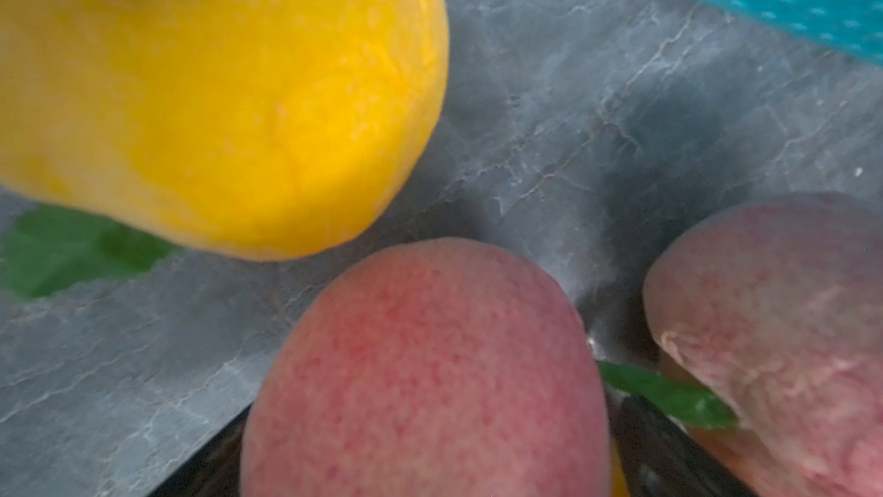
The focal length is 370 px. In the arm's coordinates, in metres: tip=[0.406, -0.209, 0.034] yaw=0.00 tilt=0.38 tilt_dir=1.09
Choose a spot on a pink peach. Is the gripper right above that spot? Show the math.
Pink peach: pixel (424, 372)
Where the gripper would land: (431, 355)
Offset right in the picture ≈ -0.010 m
Offset up in the picture ≈ 0.031 m, after correcting for the viewing angle (in raw pixels, the point is below the landing spot)
Picture right, in the arm's axes = (cos(yaw), sin(yaw)) = (cos(0.00), sin(0.00)) = (1.000, 0.000)
Picture up, in the arm's axes = (-sin(yaw), cos(yaw)) = (0.000, 1.000)
Move = offset right * picture right + offset up * picture up = -0.010 * (1.000, 0.000) + 0.031 * (0.000, 1.000) = (-0.010, 0.031) m
Target = tip + move = (0.406, -0.209) + (-0.010, 0.031) = (0.396, -0.178) m
Length of the move = sqrt((-0.010)^2 + 0.031^2) = 0.033 m
Lined up (within 0.02 m)? 0.033 >= 0.02, so no
